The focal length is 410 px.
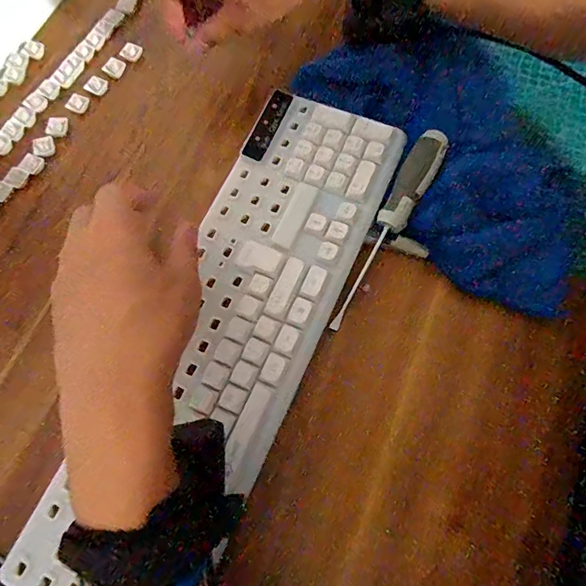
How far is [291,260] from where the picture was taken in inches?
12.63

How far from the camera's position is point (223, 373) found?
0.994 feet

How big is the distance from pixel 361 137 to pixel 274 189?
0.086 metres

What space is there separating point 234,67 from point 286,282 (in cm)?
21.1

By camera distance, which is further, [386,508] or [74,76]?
[74,76]

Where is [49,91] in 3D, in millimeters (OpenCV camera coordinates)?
(-241, -199, 401)

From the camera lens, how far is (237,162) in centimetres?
35.2

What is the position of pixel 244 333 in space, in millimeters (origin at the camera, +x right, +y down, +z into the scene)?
(-37, 31, 310)

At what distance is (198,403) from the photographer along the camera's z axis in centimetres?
29.5

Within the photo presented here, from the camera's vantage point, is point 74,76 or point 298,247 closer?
point 298,247

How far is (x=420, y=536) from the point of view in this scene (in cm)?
27.4

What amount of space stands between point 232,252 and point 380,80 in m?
0.192

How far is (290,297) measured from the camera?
0.313m

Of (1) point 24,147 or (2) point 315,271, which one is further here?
(1) point 24,147

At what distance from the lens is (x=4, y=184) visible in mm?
364

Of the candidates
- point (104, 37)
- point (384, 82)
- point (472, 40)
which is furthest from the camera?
point (104, 37)

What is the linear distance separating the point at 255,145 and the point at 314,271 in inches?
5.04

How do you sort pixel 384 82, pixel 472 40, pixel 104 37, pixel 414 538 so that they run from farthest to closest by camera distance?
pixel 104 37 > pixel 384 82 > pixel 472 40 > pixel 414 538

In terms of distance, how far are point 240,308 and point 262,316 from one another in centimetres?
1.8

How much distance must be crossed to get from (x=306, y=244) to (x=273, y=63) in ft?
0.556

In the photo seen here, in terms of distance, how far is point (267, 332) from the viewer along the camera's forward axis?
0.309m

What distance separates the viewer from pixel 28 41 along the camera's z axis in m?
0.419

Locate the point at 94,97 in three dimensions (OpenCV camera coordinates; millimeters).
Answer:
(-194, -191, 398)
